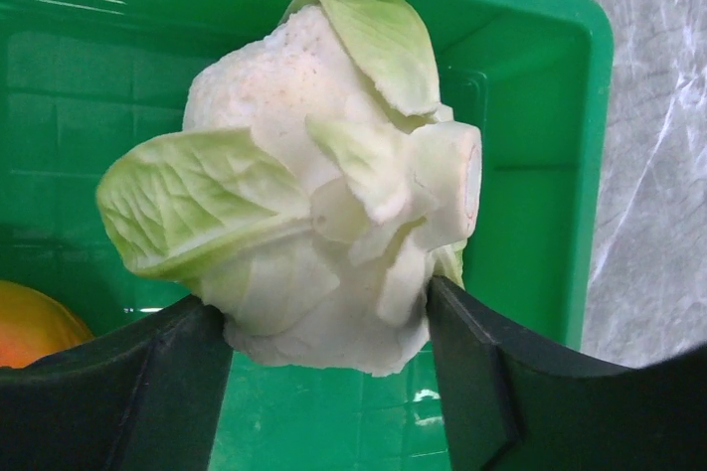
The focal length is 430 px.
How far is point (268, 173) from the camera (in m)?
0.10
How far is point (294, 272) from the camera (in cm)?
10.7
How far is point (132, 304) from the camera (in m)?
0.17
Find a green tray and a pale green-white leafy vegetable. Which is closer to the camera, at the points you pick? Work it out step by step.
Green tray: at (58, 71), depth ~ 15.7 cm
Pale green-white leafy vegetable: at (295, 207), depth ~ 10.2 cm
Compare the depths: 10.2 < 15.7
Closer to the camera: pale green-white leafy vegetable
